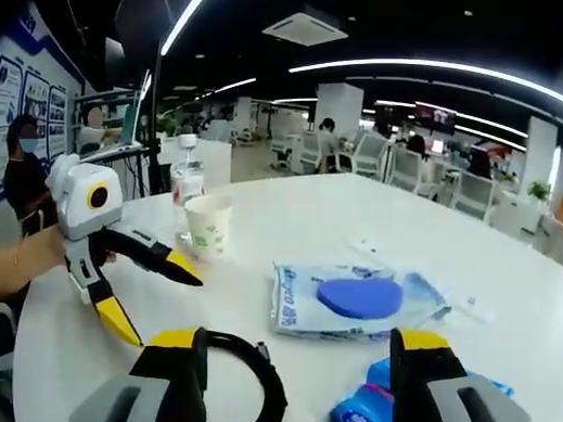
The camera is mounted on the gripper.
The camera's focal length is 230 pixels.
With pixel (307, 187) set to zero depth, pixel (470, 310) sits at -0.53 metres.
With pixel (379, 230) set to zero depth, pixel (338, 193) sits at 0.24 metres.
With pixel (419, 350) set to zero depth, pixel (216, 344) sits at 0.12 metres.
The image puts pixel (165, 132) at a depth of 2.56 metres.
